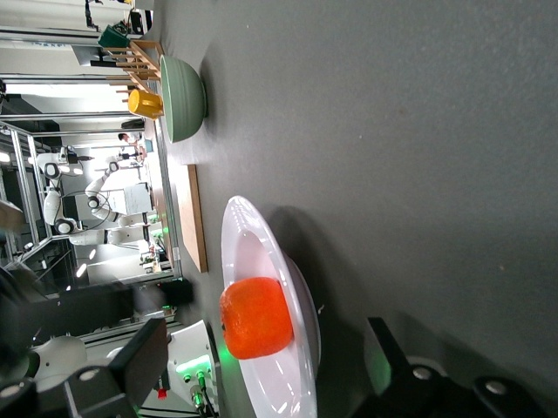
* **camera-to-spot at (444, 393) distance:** 3.9in
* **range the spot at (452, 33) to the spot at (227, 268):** 12.1in
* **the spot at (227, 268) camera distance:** 14.6in
